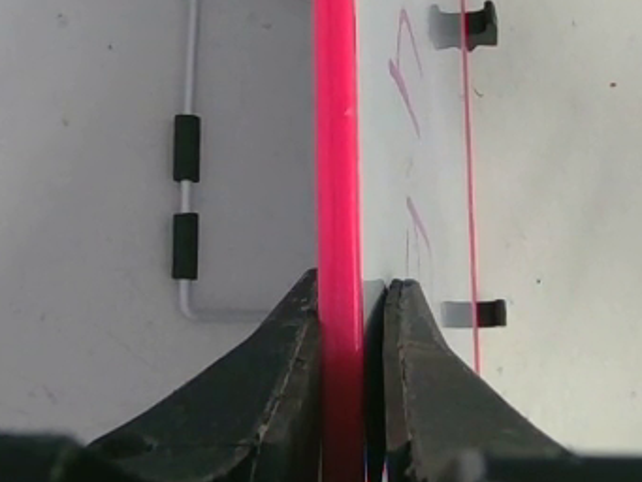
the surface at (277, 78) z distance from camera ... 0.365 m
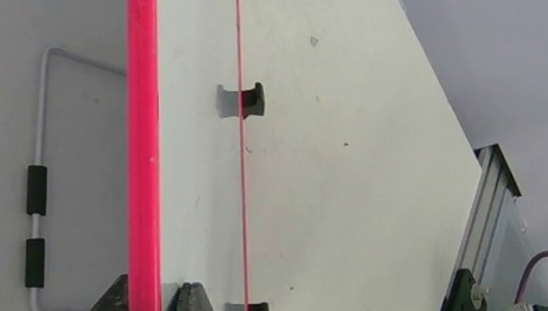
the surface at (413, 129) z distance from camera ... 0.675 m
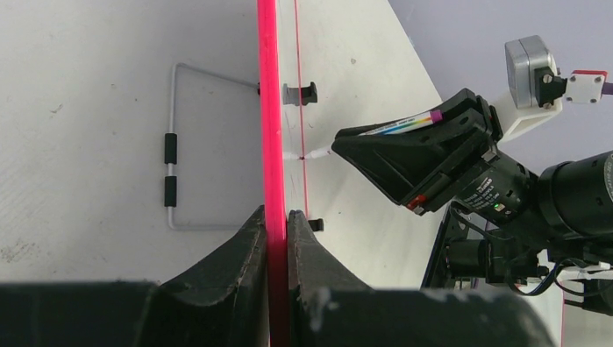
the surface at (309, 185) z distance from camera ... 0.443 m
